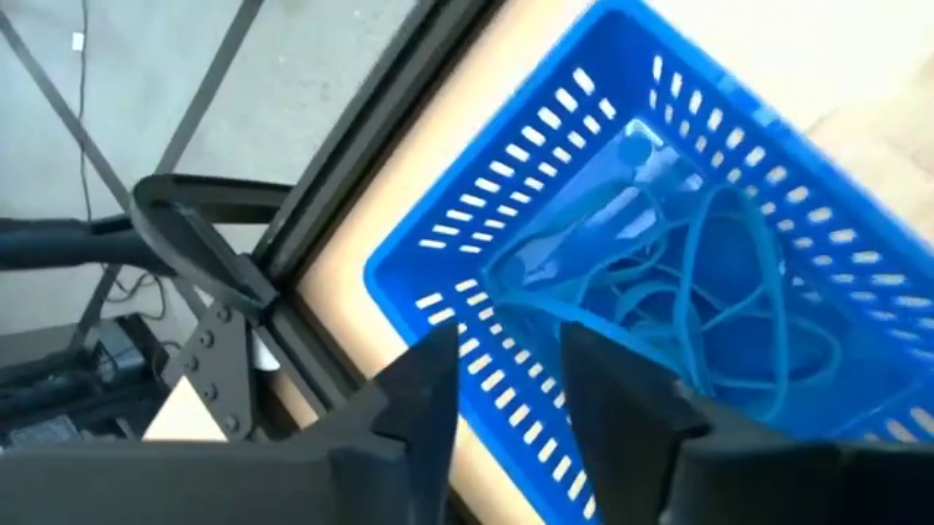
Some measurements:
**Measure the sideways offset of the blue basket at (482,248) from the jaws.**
Left by 0.006 m.

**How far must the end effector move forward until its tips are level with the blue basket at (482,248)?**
~0.081 m.

